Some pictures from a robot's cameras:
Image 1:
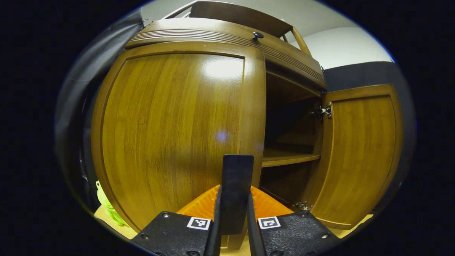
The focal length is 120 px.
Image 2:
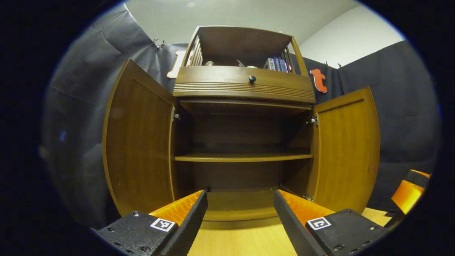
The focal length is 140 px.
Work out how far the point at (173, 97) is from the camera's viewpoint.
The depth is 40.5cm.

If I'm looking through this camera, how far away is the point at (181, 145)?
Maybe 51.9cm.

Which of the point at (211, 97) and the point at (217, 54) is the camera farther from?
the point at (217, 54)

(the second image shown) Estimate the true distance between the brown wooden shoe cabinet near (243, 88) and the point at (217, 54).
About 61.5cm.

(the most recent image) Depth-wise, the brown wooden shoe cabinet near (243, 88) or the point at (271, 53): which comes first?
The nearer one is the brown wooden shoe cabinet near (243, 88).

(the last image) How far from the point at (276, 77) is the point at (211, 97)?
Approximately 25.0cm.

